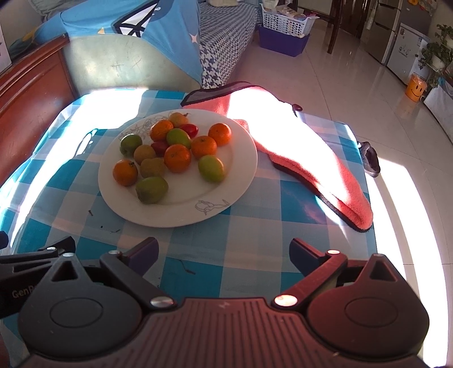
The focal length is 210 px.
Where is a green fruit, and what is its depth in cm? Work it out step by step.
Pixel: (151, 189)
Edge pixels: (148, 177), (156, 202)
Span in pixels = √((156 − 148)² + (202 − 177)²) = 26 px
Real span ≈ 2.7 cm
Depth = focal length × real span ÷ span in pixels = 210 × 2.7 ÷ 26 = 21.8 cm
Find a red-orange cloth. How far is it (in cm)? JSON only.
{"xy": [279, 133], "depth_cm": 26.9}
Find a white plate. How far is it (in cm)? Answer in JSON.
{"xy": [192, 199], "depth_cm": 22.3}
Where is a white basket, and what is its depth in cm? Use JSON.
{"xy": [280, 23], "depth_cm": 117.8}
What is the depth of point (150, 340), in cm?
3.9
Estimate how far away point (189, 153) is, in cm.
23.9
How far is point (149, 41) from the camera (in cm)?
29.0
